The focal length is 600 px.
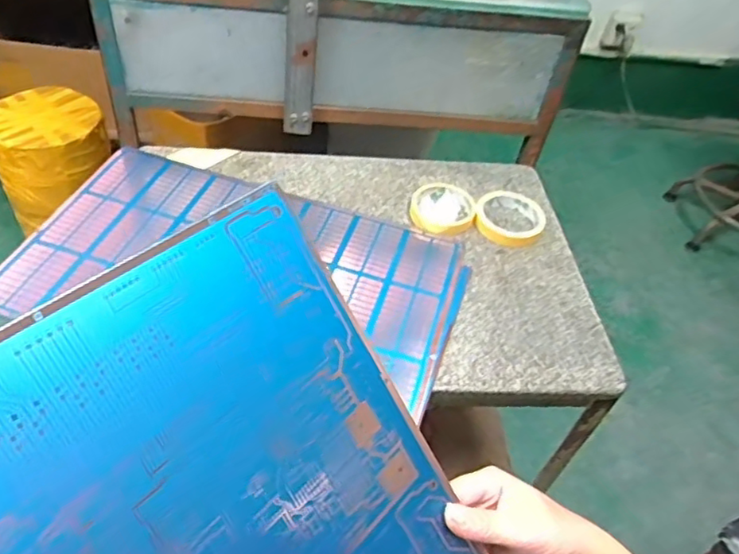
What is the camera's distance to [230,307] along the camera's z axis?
325 millimetres

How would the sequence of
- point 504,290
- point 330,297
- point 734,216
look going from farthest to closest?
point 734,216
point 504,290
point 330,297

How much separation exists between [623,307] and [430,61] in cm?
97.9

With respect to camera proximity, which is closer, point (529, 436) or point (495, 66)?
point (495, 66)

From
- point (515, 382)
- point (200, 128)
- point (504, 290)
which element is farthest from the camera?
point (200, 128)

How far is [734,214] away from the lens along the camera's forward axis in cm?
189.5

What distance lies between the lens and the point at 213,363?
0.314m

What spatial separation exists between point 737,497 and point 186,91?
126.5 cm

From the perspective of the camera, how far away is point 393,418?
0.379 meters

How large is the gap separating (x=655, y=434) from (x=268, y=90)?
3.380ft

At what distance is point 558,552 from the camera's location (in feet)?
1.324

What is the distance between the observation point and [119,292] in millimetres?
289

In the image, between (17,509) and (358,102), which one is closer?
(17,509)

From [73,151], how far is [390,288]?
756 millimetres

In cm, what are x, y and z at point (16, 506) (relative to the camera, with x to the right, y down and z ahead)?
(-14.9, 9.7, 24.9)

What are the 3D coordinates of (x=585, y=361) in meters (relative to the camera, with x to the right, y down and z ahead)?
(0.250, 0.098, 0.712)

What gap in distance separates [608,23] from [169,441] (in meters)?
1.873

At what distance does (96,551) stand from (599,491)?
111.6cm

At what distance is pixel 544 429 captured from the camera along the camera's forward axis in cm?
120.3

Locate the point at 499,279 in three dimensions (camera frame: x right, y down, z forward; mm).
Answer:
(166, 3, 781)

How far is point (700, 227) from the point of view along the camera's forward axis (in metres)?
1.951

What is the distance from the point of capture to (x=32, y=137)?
43.12 inches

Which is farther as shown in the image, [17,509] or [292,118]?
[292,118]
